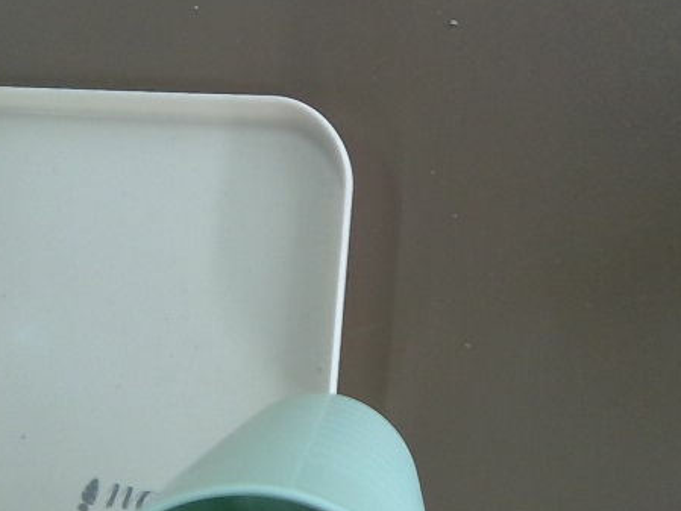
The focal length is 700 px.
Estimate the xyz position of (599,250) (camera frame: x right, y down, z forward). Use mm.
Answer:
(92, -2, 246)

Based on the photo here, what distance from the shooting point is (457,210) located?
0.262m

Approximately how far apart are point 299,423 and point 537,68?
0.155 metres

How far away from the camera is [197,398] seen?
0.297 metres

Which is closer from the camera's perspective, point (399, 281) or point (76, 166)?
point (399, 281)

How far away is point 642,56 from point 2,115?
0.900 feet

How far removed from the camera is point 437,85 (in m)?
0.263

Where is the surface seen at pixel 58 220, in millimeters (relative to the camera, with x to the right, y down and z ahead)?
(-125, -16, 317)

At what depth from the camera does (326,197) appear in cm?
27.6

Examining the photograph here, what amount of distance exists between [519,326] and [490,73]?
9.5cm

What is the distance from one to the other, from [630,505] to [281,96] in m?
0.201

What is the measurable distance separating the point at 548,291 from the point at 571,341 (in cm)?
1.9

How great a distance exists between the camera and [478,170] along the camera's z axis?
259mm

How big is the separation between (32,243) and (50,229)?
11 mm

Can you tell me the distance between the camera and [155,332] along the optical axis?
0.992 ft

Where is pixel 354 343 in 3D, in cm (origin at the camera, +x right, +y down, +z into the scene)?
(0.5, 3.4, 27.6)

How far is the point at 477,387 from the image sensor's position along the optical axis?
0.858 feet

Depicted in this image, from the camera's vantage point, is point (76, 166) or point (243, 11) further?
point (76, 166)

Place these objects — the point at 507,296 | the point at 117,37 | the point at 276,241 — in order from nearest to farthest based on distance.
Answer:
the point at 507,296 < the point at 276,241 < the point at 117,37

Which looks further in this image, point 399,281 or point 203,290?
point 203,290

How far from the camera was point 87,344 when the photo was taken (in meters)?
0.313

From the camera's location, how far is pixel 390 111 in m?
0.269

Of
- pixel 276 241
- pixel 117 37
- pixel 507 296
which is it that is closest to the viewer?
pixel 507 296
